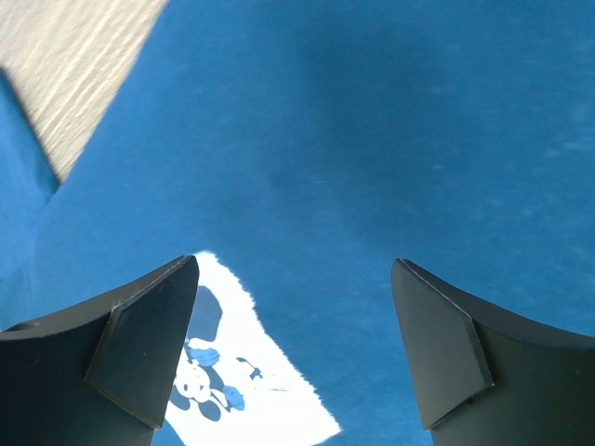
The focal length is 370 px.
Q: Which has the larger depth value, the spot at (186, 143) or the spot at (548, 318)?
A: The spot at (186, 143)
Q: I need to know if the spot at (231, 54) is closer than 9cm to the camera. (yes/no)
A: No
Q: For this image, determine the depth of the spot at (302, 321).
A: 24.9cm
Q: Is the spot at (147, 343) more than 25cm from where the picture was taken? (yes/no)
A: No
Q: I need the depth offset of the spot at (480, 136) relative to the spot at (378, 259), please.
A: -3.9cm
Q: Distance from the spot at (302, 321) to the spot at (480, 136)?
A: 15.7cm
